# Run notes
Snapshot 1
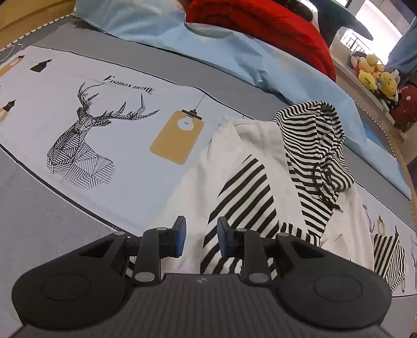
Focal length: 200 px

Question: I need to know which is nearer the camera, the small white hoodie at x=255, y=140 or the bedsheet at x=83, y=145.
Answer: The bedsheet.

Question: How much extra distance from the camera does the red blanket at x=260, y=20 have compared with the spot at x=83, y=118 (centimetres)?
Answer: ~14.0 cm.

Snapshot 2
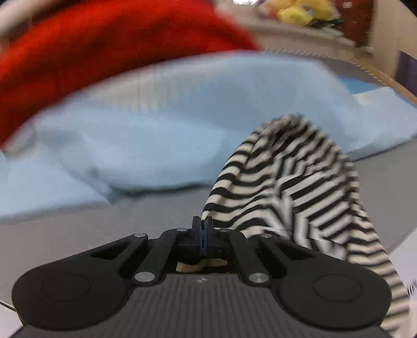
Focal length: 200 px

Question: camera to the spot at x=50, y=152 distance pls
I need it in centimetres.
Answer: ~21.5 cm.

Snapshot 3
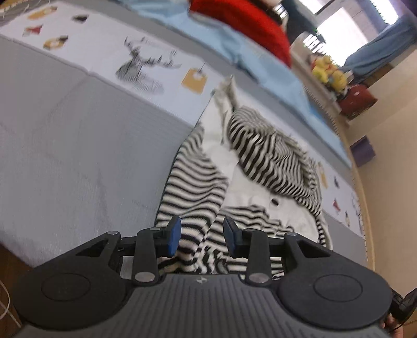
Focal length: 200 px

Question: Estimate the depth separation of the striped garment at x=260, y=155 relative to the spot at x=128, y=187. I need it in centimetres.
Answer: ~10.5 cm.

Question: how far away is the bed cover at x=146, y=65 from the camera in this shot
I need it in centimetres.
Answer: ~41.3 cm.

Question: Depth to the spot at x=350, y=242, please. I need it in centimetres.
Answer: ~62.5 cm.

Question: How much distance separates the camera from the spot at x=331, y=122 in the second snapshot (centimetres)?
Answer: ~21.1 cm.

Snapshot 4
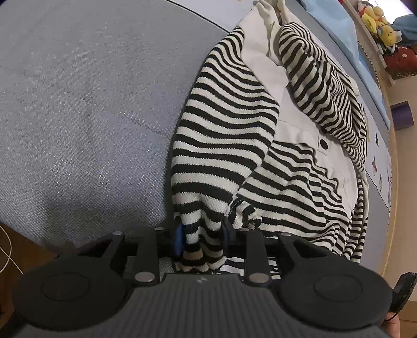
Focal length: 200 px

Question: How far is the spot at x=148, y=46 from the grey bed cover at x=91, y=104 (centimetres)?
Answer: ~9.6 cm.

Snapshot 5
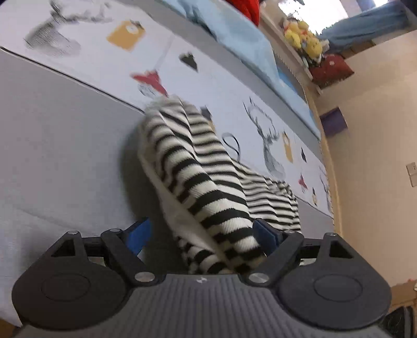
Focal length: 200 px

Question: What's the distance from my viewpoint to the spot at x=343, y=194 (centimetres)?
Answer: ~114.5 cm.

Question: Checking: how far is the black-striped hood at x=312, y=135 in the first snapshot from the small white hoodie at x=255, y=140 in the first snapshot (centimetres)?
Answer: ~16.6 cm.

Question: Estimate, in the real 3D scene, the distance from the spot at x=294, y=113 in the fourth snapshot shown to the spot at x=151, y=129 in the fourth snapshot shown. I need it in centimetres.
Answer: ~20.6 cm.

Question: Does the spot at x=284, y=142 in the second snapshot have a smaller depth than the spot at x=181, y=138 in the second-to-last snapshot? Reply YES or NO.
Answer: NO.

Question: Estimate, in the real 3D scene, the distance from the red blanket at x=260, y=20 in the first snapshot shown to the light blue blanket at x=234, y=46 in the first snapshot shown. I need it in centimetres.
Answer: ~12.2 cm.

